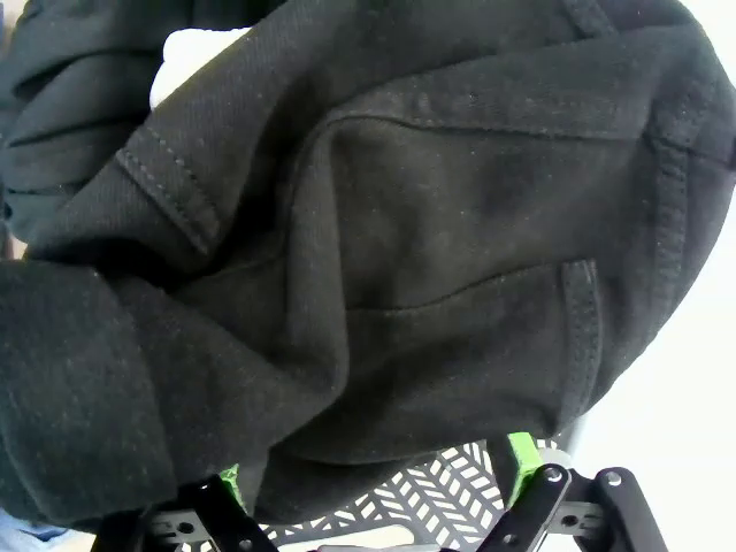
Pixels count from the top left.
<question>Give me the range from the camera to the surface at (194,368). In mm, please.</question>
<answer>77</answer>
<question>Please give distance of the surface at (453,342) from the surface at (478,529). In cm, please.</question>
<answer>17.0</answer>
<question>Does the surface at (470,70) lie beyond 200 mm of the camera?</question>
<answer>nope</answer>
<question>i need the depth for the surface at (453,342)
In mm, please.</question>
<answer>108</answer>
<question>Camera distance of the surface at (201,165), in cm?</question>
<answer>7.7</answer>
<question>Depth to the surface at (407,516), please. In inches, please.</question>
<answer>8.6</answer>
